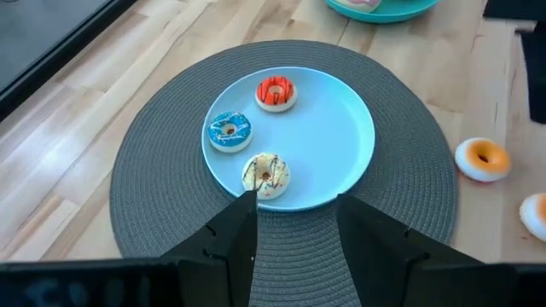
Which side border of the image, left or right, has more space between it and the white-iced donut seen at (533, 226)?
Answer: Left.
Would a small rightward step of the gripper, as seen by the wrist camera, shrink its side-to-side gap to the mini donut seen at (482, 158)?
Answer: Yes.
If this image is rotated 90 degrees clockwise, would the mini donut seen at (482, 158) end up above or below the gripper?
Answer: Below.
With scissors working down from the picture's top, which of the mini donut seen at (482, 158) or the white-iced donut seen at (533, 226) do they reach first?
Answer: The mini donut.
